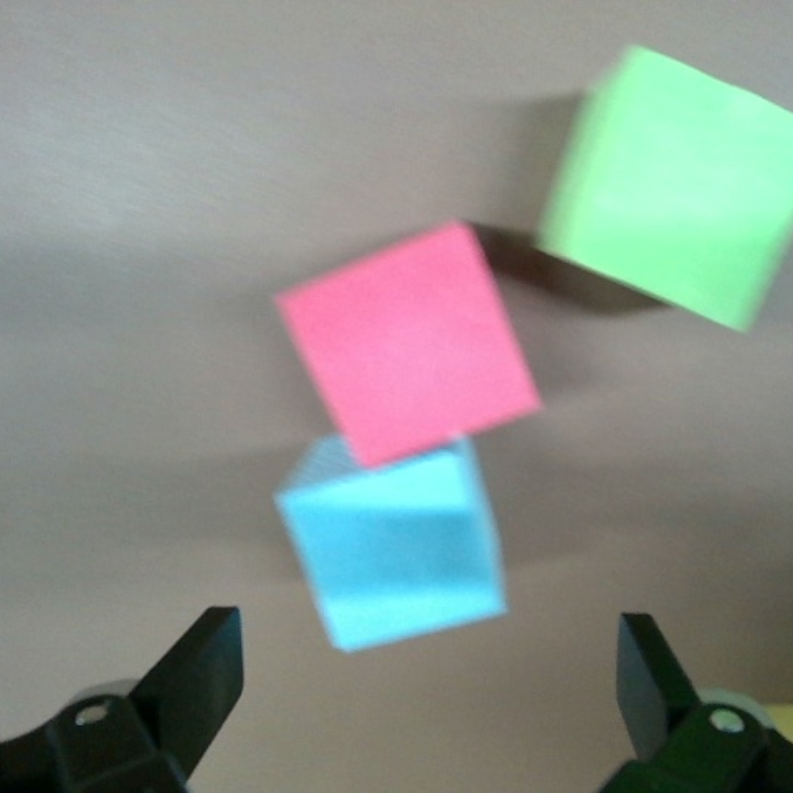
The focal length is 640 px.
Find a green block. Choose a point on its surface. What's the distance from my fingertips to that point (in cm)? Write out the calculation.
Where the fingertips would meet: pixel (430, 645), depth ≈ 16.4 cm
Green block: pixel (684, 184), depth ≈ 18.1 cm
Forward = object depth − fingertip depth = 18.1 − 16.4 = 1.7 cm
Right of the fingertips ≈ 7.1 cm
Down from the fingertips ≈ -12.4 cm
Total distance = √(forward² + right² + down²) = √(1.7² + 7.1² + (-12.4)²) = 14.4 cm
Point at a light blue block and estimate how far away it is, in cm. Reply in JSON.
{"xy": [402, 547], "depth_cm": 21.2}
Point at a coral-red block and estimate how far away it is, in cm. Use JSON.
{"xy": [408, 339], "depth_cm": 19.2}
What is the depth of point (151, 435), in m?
0.26
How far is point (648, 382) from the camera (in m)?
0.26
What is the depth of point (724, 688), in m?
0.30
